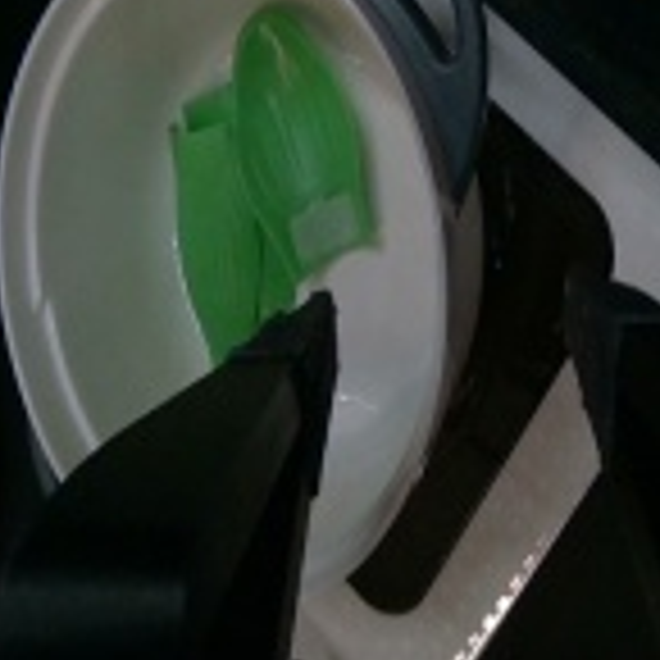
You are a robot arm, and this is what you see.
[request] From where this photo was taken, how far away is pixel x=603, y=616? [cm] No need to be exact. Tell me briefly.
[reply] Pixel x=603, y=616 appears at a camera distance of 22 cm.
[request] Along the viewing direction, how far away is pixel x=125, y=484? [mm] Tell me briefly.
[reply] From the lens, pixel x=125, y=484 is about 86 mm away.
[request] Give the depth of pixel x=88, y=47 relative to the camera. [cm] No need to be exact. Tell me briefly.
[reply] Seen from the camera, pixel x=88, y=47 lies at a depth of 18 cm.
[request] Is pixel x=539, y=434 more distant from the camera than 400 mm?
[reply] no
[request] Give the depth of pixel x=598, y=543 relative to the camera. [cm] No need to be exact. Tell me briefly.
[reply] Along the camera's viewing axis, pixel x=598, y=543 is 21 cm out.
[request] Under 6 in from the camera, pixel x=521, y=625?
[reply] no
